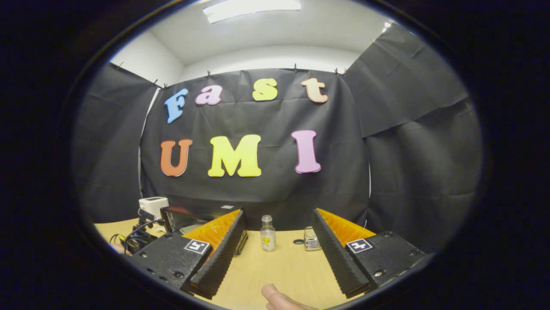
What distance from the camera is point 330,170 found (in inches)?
32.36

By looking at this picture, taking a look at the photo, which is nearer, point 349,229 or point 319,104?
point 349,229

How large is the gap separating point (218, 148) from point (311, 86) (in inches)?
34.44

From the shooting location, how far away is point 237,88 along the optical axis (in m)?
0.939

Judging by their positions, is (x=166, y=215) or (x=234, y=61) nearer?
(x=166, y=215)

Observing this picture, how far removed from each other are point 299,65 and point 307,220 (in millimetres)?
1499

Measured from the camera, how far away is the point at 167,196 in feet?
2.362

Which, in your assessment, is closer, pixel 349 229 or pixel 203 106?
pixel 349 229

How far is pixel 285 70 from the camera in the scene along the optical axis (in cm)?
98.6

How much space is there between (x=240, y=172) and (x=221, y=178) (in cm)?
13.2

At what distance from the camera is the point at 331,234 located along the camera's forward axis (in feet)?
0.286

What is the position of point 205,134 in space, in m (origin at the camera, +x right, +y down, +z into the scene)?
(-0.494, -0.179, 0.862)

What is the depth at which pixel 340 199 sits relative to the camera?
77.6 cm

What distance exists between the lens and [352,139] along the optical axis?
0.836 meters

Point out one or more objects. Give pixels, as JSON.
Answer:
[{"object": "oven", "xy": [184, 217]}]

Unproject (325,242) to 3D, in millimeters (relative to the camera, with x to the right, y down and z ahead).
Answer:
(43, 82, 91)

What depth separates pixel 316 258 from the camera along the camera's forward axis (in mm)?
359

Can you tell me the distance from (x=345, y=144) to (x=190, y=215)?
38.13 inches
